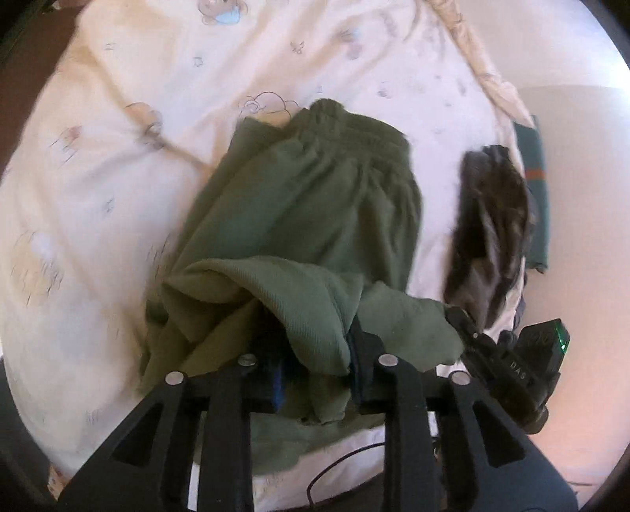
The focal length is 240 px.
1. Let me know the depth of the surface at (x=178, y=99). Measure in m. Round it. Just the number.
0.12
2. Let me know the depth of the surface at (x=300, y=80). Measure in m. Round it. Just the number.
0.18
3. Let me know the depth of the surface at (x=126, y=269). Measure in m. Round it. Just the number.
0.12
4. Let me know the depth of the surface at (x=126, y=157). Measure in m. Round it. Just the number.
0.11
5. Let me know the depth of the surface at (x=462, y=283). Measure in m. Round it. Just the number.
0.39
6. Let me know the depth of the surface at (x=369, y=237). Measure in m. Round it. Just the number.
0.22
